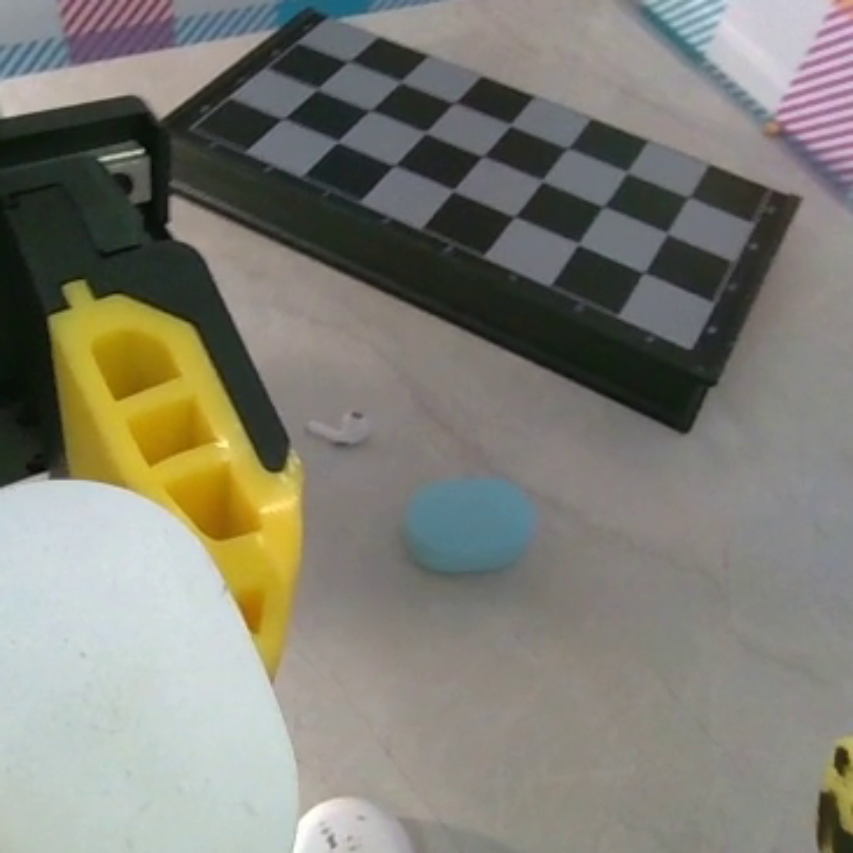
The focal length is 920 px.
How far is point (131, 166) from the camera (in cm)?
16.4
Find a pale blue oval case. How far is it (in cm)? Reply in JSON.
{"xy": [464, 525], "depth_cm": 42.0}
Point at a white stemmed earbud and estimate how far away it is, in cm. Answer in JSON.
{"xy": [346, 429], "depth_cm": 46.8}
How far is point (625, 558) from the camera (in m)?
0.44
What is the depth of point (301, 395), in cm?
48.9
